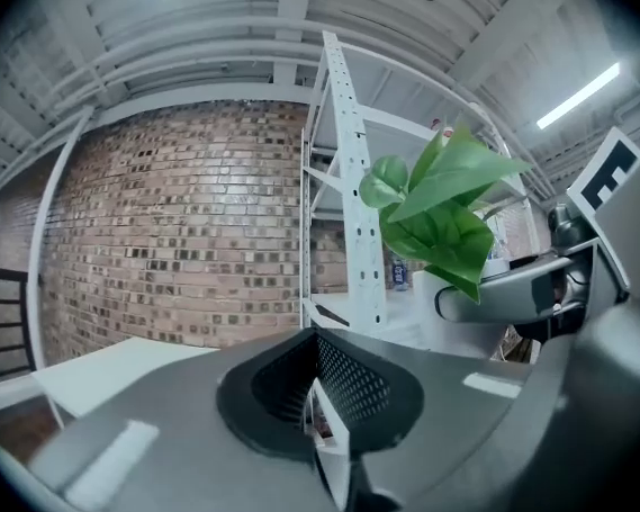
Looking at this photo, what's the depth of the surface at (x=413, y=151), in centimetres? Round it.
It's roughly 40 centimetres from the lens.

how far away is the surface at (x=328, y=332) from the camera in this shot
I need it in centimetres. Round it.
Its depth is about 10 centimetres.

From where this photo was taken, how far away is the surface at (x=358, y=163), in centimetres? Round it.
25 centimetres.

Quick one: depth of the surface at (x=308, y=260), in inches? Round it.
31 inches, roughly.

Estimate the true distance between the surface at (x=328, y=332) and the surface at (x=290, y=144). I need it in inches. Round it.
44 inches

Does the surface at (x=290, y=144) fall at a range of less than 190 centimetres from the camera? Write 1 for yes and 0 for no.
1

